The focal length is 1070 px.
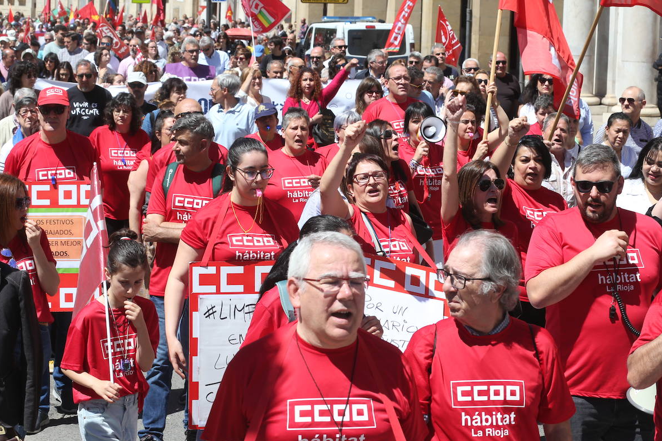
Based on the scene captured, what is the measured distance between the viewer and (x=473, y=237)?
3800 millimetres

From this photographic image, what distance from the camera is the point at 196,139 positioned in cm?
659

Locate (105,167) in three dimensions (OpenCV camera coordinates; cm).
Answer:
(-184, -43, 872)

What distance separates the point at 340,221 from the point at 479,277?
0.90 m

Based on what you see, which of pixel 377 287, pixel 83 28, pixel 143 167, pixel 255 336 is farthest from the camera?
pixel 83 28

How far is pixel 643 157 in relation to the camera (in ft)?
21.7

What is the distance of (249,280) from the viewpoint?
5.38 metres

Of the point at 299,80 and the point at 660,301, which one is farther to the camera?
the point at 299,80

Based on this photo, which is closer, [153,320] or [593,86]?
[153,320]

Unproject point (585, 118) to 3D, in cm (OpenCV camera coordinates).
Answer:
(268, -107, 1118)

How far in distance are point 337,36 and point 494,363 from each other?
2108 centimetres

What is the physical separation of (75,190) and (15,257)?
4.47ft

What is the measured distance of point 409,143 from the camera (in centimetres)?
831

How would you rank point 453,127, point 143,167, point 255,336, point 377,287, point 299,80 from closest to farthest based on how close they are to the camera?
point 255,336
point 377,287
point 453,127
point 143,167
point 299,80

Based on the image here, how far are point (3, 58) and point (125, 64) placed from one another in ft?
7.03

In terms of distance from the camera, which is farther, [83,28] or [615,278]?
[83,28]

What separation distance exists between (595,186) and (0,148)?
7.05 meters

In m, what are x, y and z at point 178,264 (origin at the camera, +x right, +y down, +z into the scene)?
(-0.80, 0.23, 5.60)

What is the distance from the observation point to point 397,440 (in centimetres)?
334

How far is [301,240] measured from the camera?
3.60 m

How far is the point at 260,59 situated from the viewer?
65.7 feet

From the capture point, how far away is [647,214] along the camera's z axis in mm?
6048

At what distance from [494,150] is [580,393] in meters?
3.26
